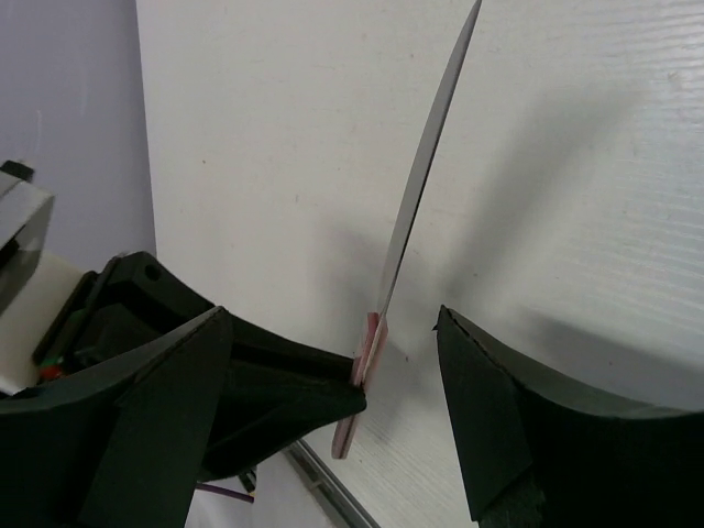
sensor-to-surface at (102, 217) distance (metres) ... 0.682
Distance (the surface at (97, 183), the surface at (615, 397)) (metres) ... 0.751
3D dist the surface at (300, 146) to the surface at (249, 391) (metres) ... 0.183
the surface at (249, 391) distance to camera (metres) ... 0.180
